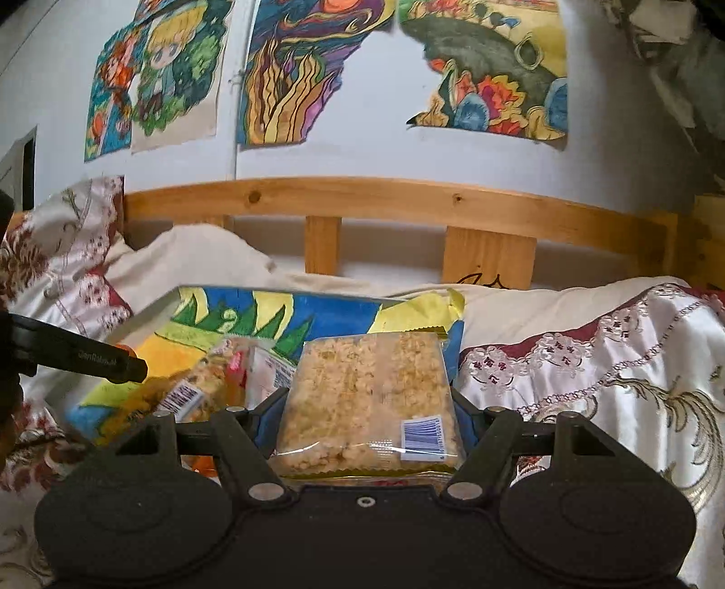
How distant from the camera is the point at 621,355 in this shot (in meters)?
0.223

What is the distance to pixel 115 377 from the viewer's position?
14.6cm

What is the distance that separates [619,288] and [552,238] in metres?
0.113

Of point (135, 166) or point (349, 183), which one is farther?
point (135, 166)

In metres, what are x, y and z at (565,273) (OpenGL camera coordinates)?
(0.261, 0.051, -0.388)

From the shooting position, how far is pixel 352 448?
0.334 feet

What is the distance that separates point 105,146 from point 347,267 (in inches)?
27.70

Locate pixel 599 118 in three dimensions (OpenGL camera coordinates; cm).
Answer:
(34.3, 28.7, -34.9)

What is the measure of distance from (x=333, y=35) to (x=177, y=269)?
43.4 cm

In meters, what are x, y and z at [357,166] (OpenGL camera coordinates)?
(-0.013, 0.217, -0.469)

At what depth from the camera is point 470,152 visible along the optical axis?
42.4 cm

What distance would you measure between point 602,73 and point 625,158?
14.0cm

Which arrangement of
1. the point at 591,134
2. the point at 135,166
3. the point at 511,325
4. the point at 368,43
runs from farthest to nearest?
the point at 135,166 > the point at 368,43 > the point at 591,134 > the point at 511,325

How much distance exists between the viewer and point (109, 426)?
22.4 cm

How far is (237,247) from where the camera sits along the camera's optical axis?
0.429 meters

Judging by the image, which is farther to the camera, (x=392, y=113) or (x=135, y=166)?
(x=135, y=166)

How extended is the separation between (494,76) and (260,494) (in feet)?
1.748

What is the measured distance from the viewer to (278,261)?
1.583ft

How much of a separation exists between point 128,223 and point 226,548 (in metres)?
0.699

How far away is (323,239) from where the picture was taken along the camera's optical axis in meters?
0.448

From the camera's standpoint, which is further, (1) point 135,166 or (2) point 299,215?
(1) point 135,166

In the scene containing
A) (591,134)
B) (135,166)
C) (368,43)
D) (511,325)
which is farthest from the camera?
(135,166)

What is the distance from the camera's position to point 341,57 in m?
0.414
